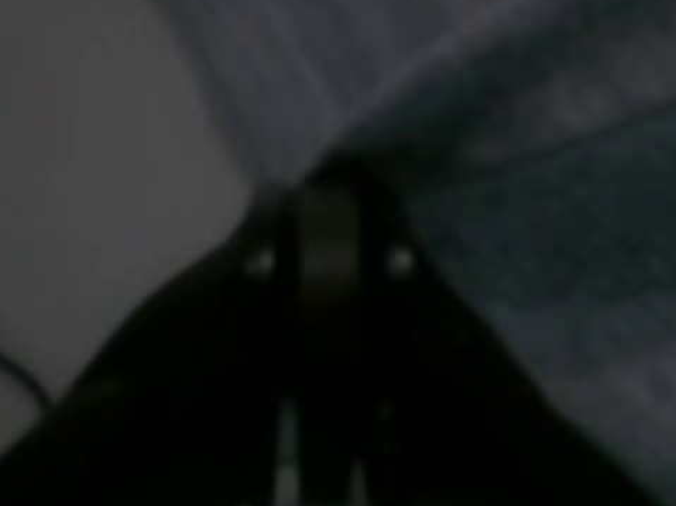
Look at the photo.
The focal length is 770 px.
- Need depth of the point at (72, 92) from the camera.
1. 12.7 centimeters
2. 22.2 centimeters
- 2
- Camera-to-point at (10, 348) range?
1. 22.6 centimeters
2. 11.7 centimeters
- 1
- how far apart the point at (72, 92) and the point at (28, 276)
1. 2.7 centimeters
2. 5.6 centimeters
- 2
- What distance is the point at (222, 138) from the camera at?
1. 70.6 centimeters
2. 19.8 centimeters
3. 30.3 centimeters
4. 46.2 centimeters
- 2
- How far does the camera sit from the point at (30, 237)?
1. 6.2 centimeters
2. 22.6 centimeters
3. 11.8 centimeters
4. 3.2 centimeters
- 2
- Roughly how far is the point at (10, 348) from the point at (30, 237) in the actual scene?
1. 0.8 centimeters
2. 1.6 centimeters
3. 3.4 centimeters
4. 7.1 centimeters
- 3
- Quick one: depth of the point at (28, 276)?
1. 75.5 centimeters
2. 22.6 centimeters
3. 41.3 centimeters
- 2
